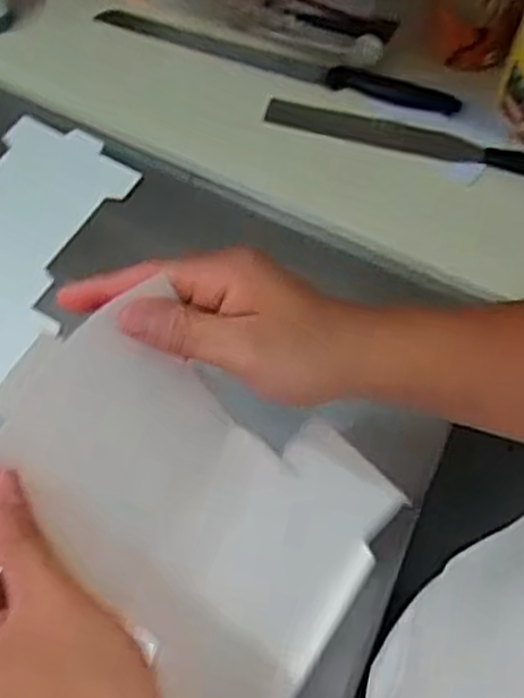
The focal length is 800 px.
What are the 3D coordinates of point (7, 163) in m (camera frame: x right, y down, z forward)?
(-0.233, -0.170, 0.717)

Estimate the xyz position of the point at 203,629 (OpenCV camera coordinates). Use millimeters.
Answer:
(-30, 144, 421)

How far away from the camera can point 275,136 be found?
0.734 m

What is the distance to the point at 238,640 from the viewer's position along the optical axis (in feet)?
1.441

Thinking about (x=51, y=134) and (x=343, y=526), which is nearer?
(x=343, y=526)

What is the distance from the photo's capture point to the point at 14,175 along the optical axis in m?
0.710

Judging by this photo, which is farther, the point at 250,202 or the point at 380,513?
the point at 250,202

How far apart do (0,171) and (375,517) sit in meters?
0.466

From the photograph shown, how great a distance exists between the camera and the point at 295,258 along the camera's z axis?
72.7 cm

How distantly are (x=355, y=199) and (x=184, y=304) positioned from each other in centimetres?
40.9

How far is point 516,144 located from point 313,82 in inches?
7.89

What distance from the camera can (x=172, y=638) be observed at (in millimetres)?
405

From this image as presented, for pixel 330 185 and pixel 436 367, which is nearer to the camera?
pixel 436 367

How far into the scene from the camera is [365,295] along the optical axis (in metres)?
0.730

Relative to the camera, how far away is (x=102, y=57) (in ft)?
2.526

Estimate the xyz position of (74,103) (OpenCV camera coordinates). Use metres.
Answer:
(-0.180, -0.236, 0.748)

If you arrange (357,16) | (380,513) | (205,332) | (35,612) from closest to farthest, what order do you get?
1. (35,612)
2. (205,332)
3. (380,513)
4. (357,16)

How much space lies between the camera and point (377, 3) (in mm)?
755

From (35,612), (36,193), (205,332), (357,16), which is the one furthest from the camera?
(357,16)

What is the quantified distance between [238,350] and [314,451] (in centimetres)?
14.4

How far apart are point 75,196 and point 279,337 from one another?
427 millimetres

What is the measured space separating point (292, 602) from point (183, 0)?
571 mm

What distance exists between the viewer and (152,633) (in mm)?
397
